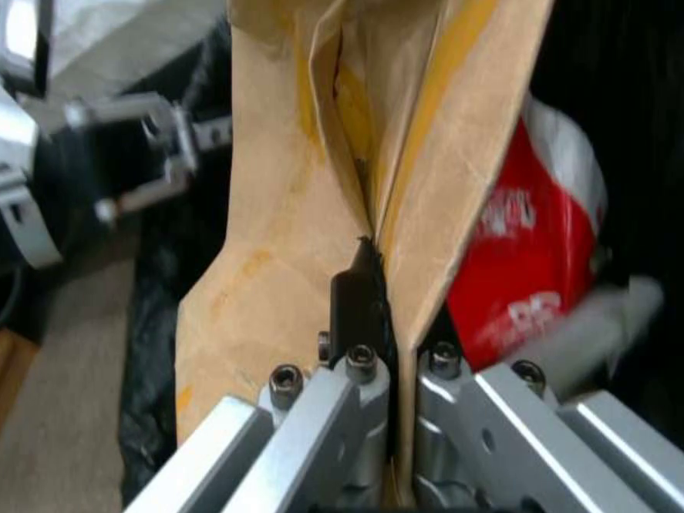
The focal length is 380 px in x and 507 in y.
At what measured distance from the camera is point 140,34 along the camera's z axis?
1.399 ft

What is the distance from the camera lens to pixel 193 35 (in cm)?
43.7

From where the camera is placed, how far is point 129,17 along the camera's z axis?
413 mm

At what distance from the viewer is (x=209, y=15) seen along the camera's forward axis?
42.3 cm

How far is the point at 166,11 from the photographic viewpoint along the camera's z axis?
414 millimetres
